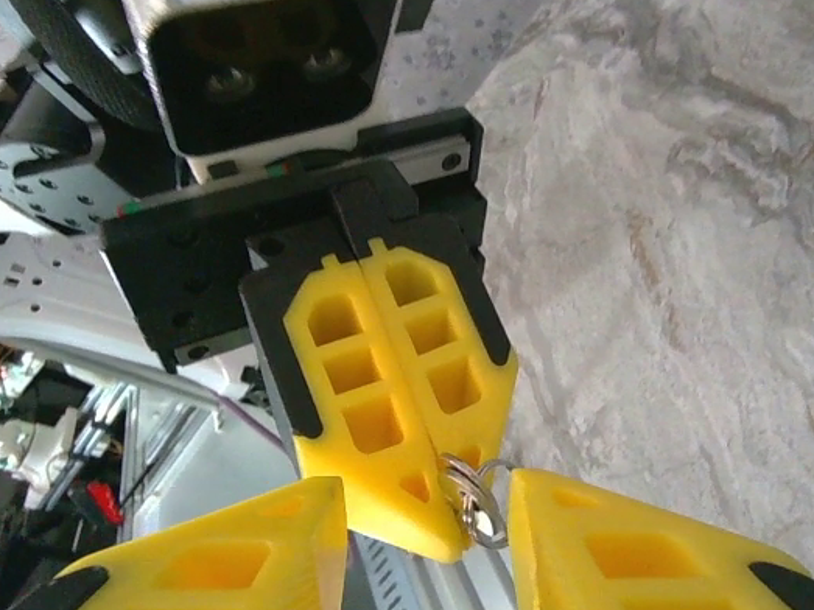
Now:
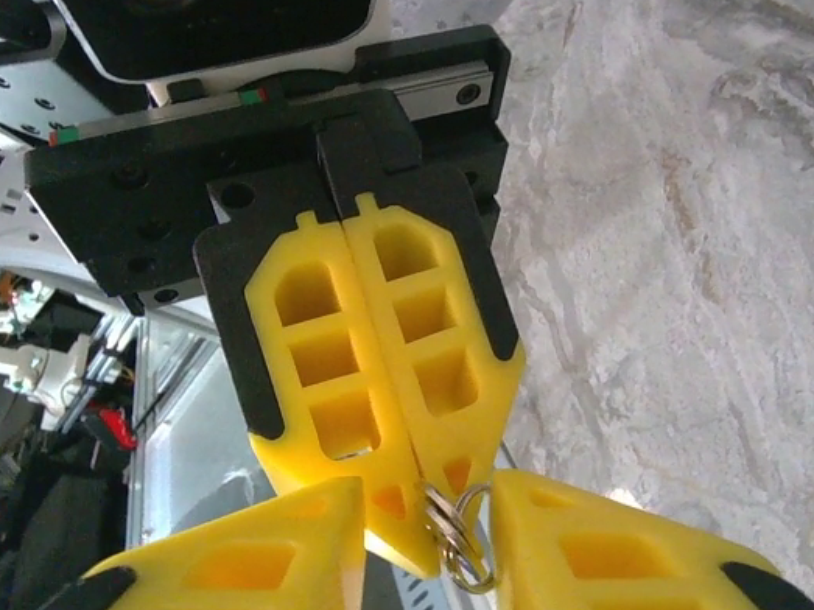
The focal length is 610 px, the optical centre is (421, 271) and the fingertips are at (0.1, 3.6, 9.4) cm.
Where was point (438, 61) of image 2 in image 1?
[424, 136]
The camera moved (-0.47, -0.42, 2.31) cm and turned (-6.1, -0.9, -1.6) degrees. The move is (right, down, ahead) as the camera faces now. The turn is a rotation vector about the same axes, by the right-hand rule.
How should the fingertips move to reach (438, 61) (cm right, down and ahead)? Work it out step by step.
In image 1: (424, 136)
Lens distortion: small
Without the rotation = (424, 136) rotated by (6.1, 0.9, 1.6) degrees = (439, 66)
Parallax in y = 66 − 61 = 5 px, too small to triangulate
Depth by eye ≈ 12.2 cm
Right of the camera = (x − centre x) × depth ÷ focal length = (438 − 421) × 12.2 ÷ 610 = 0.3 cm
Down from the camera = (y − centre y) × depth ÷ focal length = (61 − 271) × 12.2 ÷ 610 = -4.2 cm
From the fingertips = (right, down, depth) − fingertips = (0.3, -4.2, 12.2) − (0.1, 3.6, 9.4) = (0.2, -7.8, 2.8) cm
Between the fingers? no
